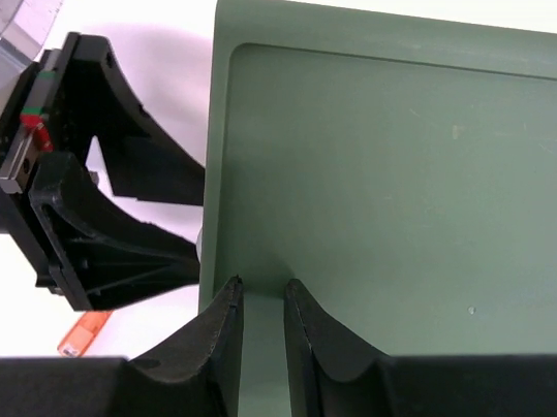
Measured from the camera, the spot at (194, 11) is 32.6 cm away.
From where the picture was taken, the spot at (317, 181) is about 13.4 cm away.
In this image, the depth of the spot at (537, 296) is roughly 13.9 cm.
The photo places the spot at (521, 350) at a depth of 14.5 cm.
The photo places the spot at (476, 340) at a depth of 14.6 cm.
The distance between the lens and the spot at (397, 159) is 12.9 cm.
